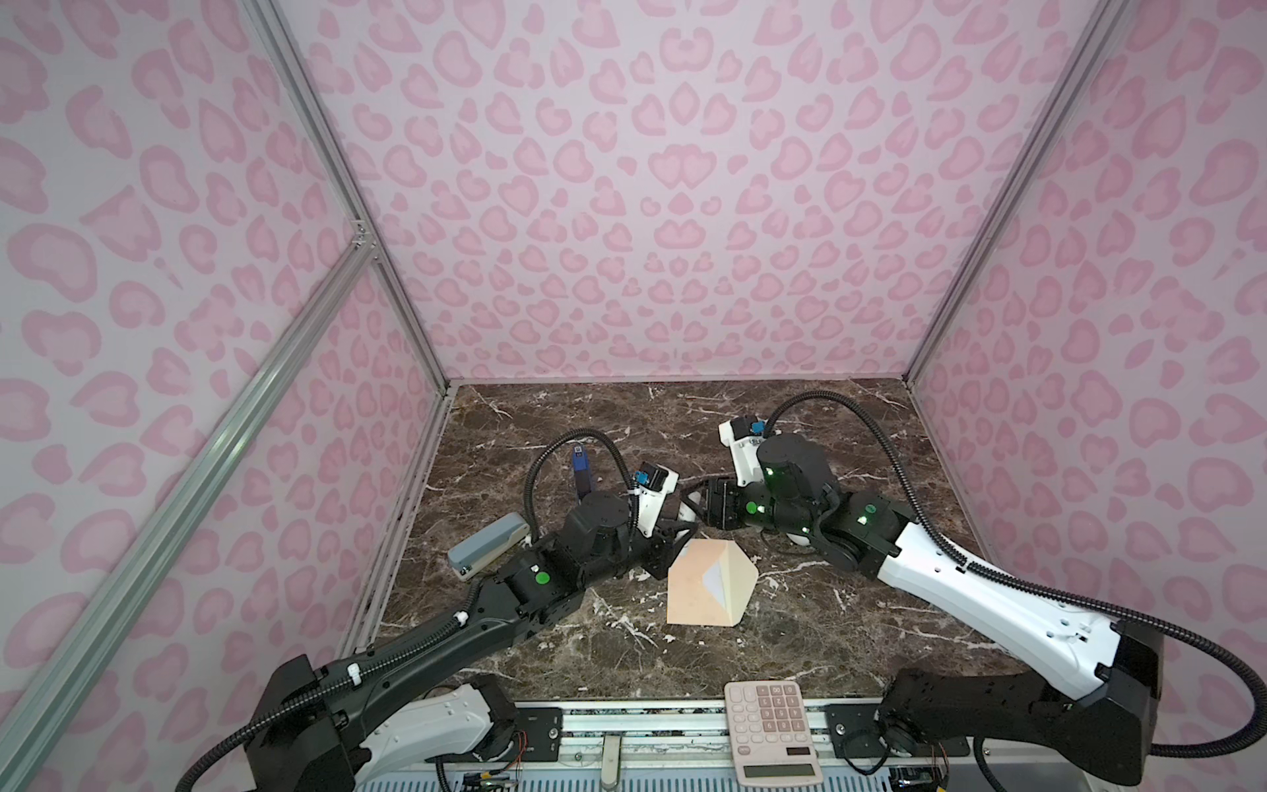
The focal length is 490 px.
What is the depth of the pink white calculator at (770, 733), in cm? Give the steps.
True size: about 11.8 cm
Edge pixels: (731, 738), (809, 728)
Size in pixels = sqrt((809 - 731)^2 + (738 - 728)^2) = 79 px
Depth = focal length * true size / size in pixels = 490 * 11.8 / 79 = 73.2 cm
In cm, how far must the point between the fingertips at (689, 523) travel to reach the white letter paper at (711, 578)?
23.2
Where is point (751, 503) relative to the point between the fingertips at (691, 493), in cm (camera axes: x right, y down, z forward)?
6.5, -0.2, -10.7
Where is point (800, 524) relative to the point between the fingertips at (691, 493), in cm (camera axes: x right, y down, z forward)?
11.2, 1.3, -15.7
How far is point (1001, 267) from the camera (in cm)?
96.0
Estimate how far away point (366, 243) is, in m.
0.923
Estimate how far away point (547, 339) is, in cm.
117.4
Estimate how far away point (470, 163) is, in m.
0.879
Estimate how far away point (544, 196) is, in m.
0.922
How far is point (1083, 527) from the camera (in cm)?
79.9
